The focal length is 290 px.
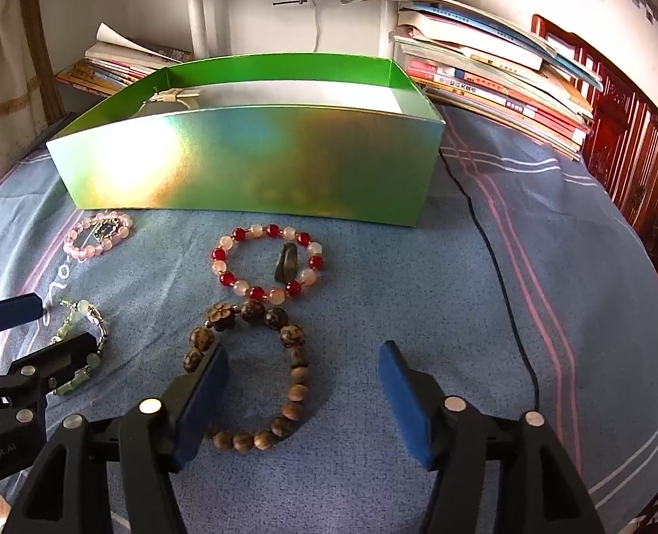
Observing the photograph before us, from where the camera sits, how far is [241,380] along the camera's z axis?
0.370ft

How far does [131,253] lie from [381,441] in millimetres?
174

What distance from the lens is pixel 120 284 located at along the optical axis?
139 mm

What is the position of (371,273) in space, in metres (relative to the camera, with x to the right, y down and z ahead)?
(0.023, 0.003, 0.155)

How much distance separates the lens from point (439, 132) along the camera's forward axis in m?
0.127

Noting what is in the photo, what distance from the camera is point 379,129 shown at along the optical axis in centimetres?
13.0

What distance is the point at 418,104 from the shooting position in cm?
16.4

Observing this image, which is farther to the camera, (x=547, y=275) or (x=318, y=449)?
(x=547, y=275)

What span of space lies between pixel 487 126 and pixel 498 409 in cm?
31.6

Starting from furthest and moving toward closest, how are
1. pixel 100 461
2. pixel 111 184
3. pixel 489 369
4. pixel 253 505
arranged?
pixel 111 184, pixel 489 369, pixel 253 505, pixel 100 461

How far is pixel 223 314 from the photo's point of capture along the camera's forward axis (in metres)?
0.125

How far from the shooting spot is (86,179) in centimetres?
15.5

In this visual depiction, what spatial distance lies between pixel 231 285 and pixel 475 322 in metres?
0.127

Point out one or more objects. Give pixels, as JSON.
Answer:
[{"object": "pink bead bracelet", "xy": [98, 235]}, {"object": "black cable", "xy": [499, 273]}, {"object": "red-and-white bracelet", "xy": [268, 262]}, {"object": "jade-green bracelet", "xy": [93, 360]}, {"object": "white desk-shelf post", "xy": [197, 17]}, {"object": "carved wooden headboard", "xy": [632, 155]}]

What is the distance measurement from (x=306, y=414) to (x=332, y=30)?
604 mm

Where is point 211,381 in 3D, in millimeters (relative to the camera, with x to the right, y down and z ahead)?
(-39, 38, 87)

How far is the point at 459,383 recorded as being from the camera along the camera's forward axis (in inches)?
4.54

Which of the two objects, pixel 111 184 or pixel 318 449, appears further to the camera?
pixel 111 184
